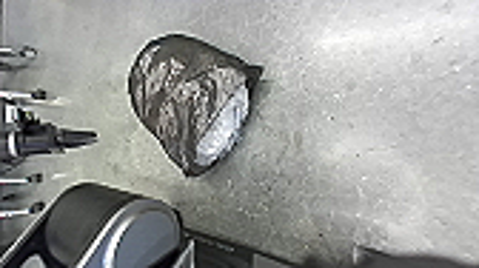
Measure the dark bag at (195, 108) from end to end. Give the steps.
Actual size: about 31.7 cm
Edge pixels: (130, 79), (241, 129)
Size in the image = sqrt((241 - 130)^2 + (129 - 79)^2) = 122 px
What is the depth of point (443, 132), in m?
0.475
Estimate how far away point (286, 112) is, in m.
0.645
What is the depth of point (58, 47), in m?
1.431
